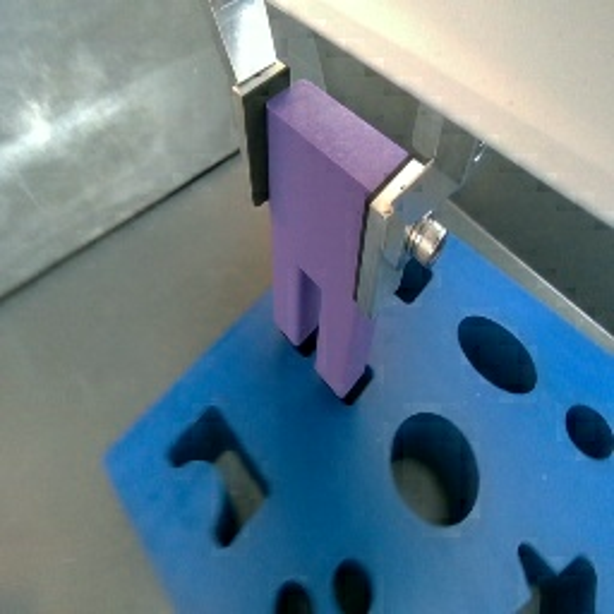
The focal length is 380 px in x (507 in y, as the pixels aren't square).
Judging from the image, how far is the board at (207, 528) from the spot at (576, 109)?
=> Somewhere around 0.177 metres.
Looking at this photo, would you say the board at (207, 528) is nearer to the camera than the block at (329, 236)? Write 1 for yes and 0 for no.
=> 0
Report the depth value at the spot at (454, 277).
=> The depth is 0.238 metres.
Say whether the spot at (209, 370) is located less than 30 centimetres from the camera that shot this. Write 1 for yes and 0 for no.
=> 1
